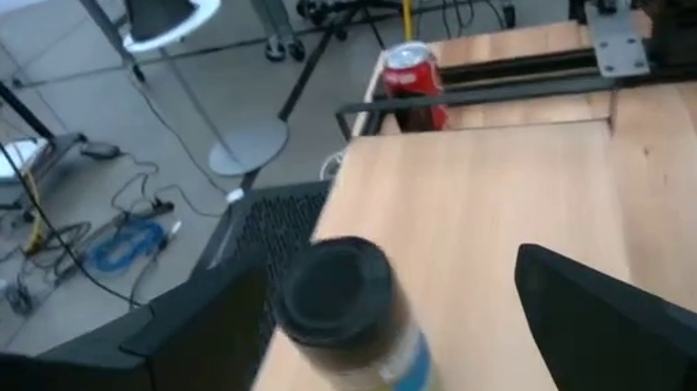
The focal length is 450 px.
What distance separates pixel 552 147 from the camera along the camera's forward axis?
305mm

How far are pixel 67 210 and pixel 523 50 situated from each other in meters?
2.347

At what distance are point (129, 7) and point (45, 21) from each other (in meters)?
3.528

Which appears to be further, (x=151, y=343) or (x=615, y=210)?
(x=615, y=210)

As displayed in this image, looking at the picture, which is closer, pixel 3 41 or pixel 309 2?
pixel 309 2

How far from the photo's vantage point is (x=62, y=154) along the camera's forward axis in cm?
248.9

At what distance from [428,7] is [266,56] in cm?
100.4

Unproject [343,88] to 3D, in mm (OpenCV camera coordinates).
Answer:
(-22, -545, 2261)

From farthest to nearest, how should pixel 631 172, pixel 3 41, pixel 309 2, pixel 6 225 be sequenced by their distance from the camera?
pixel 3 41, pixel 309 2, pixel 6 225, pixel 631 172

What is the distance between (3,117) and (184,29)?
2032 millimetres

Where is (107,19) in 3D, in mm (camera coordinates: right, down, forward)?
(-1606, -1173, 2964)

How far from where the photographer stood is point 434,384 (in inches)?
8.11

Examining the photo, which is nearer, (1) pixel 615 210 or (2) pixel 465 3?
(1) pixel 615 210

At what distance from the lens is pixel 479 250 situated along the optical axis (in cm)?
26.9

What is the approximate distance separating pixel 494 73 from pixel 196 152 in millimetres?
1907

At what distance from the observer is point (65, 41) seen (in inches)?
159.82

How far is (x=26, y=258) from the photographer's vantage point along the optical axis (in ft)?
6.833

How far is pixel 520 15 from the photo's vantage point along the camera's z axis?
2172mm

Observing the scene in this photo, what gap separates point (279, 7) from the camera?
2439mm

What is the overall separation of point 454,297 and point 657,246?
0.824 feet

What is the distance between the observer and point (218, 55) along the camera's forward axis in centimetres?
304.2

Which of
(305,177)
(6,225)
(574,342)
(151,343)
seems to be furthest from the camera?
(6,225)

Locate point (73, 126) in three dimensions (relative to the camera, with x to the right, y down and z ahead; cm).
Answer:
(-181.6, -45.3, 294.8)
